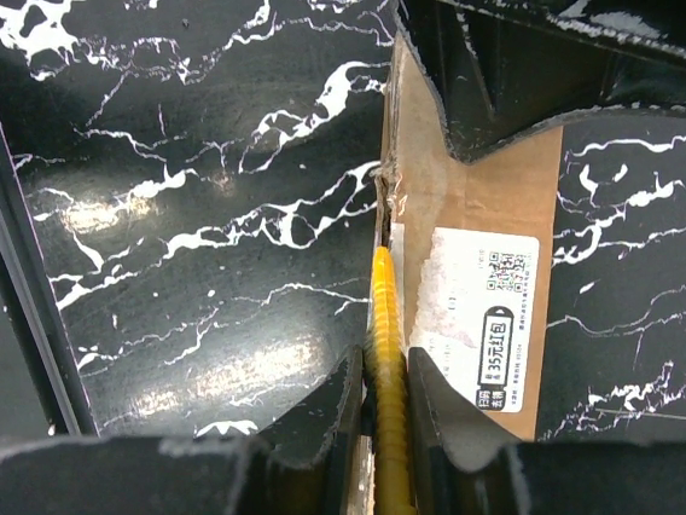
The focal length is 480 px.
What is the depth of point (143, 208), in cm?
25.5
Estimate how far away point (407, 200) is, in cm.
19.4
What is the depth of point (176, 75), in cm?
25.1
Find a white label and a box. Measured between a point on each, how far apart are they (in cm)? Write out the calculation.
White label: pixel (478, 276), depth ~ 19.8 cm
Box: pixel (468, 229), depth ~ 19.7 cm
Gap across the image ~ 2.0 cm
Depth gap = 19.8 - 19.7 = 0.1 cm
Distance = sqrt(gap across the image**2 + depth gap**2) = sqrt(2.0**2 + 0.1**2) = 2.0 cm
